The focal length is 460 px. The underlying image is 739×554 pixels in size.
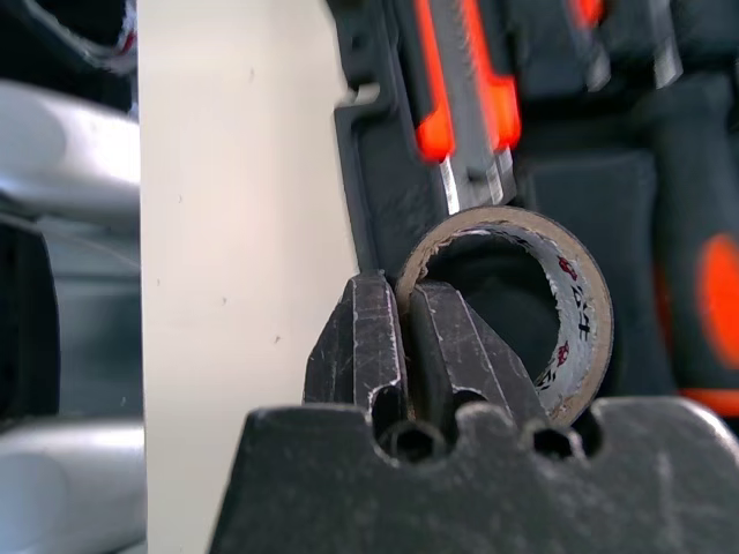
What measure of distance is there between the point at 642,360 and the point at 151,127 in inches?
6.34

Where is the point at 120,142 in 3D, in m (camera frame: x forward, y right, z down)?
(0.307, -0.166, -0.091)

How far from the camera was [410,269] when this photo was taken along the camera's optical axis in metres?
0.116

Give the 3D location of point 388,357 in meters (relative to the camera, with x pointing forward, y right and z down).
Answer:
(0.068, 0.004, 0.012)

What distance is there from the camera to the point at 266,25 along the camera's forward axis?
156mm

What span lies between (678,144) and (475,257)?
61 millimetres

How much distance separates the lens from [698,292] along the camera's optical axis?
110mm

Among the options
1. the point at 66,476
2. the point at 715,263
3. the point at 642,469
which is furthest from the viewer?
the point at 66,476

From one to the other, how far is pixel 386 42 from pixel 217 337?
9.9 cm

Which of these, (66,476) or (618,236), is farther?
(66,476)

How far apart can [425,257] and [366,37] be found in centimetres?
6.3

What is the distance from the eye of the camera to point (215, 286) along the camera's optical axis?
5.64 inches

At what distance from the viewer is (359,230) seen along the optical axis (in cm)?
11.7

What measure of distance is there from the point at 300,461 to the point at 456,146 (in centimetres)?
9.3

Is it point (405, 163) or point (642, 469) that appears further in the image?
point (405, 163)

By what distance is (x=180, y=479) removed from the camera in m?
0.135

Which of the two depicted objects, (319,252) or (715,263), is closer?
(715,263)

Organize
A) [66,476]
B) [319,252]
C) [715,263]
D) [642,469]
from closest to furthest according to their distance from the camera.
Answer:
1. [642,469]
2. [715,263]
3. [319,252]
4. [66,476]

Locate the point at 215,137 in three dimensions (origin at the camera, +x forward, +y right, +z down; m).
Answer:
(0.151, -0.050, -0.046)

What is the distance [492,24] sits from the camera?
12.7cm

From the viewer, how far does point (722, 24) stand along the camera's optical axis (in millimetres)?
124

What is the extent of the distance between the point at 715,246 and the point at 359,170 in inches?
3.59

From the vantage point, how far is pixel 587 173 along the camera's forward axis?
0.118 m
